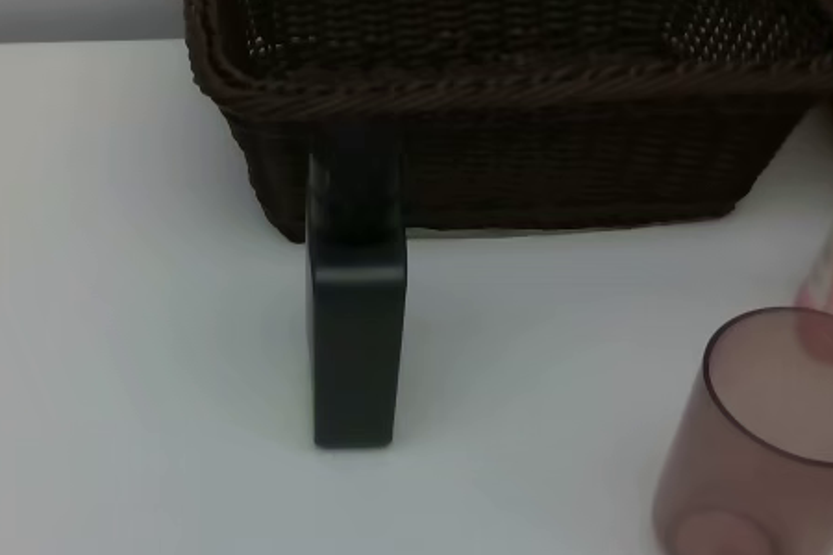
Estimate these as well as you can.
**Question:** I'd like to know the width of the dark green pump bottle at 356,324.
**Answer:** 3.4 cm

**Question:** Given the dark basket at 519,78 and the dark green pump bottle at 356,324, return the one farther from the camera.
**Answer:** the dark basket

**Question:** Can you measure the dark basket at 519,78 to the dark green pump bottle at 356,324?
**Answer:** 14.4 cm

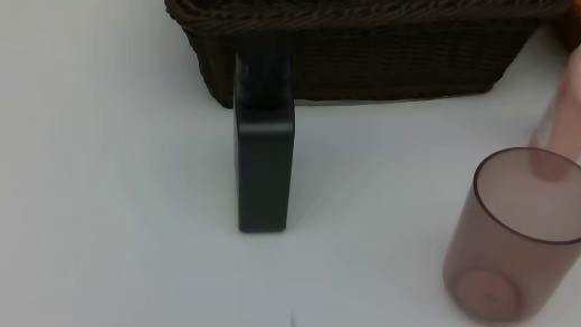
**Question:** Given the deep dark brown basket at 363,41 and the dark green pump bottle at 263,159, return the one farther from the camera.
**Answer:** the deep dark brown basket

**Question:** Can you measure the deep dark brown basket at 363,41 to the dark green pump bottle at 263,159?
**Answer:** 14.2 cm

